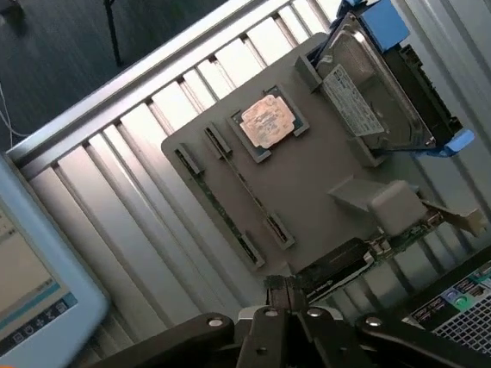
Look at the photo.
Operator: Give your best guess for how wide the processor chip is. Measure in centimeters. A rough figure will do.
Robot: 5 cm
Operator: Range to the processor chip? Measure in centimeters. A rough figure will do.
Robot: 33 cm
